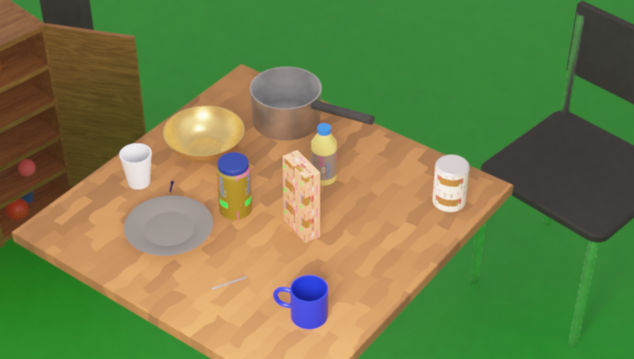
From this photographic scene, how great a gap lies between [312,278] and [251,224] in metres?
0.283

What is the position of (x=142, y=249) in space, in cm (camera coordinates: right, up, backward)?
(-37.0, -14.8, -257.7)

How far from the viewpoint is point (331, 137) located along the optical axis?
2695 mm

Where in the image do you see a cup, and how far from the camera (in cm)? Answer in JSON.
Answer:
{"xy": [137, 164], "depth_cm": 268.7}

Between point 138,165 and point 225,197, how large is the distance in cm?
21.9

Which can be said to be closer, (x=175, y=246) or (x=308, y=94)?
(x=175, y=246)

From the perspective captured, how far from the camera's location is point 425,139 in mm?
4378

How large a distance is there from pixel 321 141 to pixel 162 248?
0.422m

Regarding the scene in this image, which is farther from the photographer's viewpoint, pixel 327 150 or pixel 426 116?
pixel 426 116

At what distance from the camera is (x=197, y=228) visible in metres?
2.636

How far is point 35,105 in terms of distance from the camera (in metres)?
3.812

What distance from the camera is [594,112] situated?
4.500 m

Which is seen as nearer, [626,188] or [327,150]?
[327,150]

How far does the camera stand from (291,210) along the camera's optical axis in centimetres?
261.0

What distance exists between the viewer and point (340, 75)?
15.338 feet

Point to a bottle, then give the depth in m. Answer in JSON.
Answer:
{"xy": [324, 154], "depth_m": 2.698}

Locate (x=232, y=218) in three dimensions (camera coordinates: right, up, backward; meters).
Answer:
(-0.184, -0.084, -2.656)

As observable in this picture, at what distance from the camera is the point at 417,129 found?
14.506 ft

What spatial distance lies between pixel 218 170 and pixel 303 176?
0.210 m
